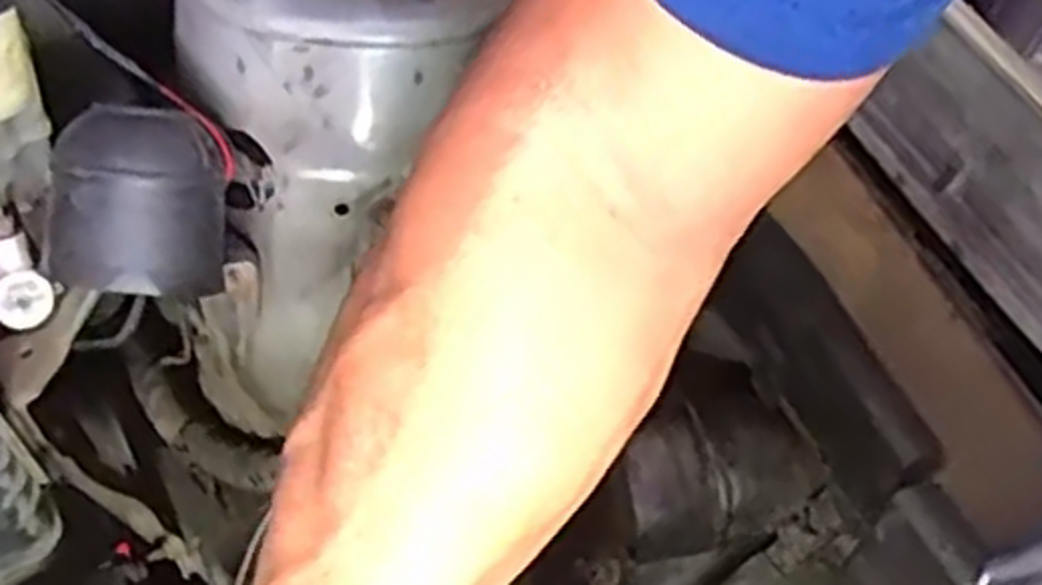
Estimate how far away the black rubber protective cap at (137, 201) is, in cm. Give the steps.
Edge pixels: (135, 105), (135, 296)
Actual size: about 8.2 cm
Size in the image = 296 - 105 = 191 px
Focal length: about 1200 px
Depth = focal length * actual size / size in the image = 1200 * 8.2 / 191 = 51.5 cm
